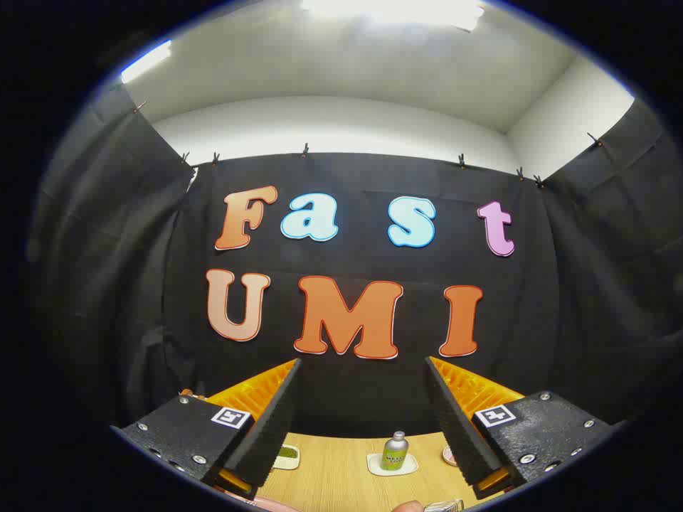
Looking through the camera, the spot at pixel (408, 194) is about 84.6 cm away.
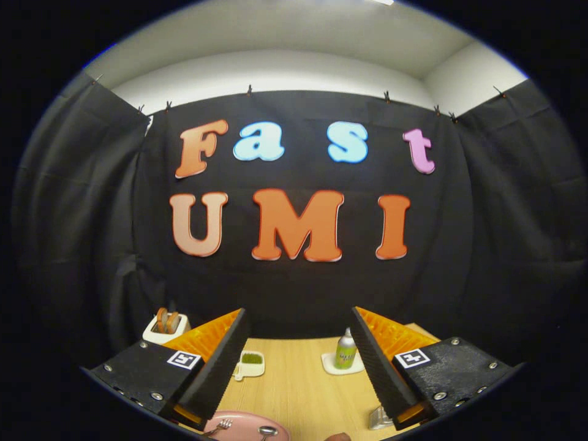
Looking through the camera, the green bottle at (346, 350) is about 42.8 cm away.
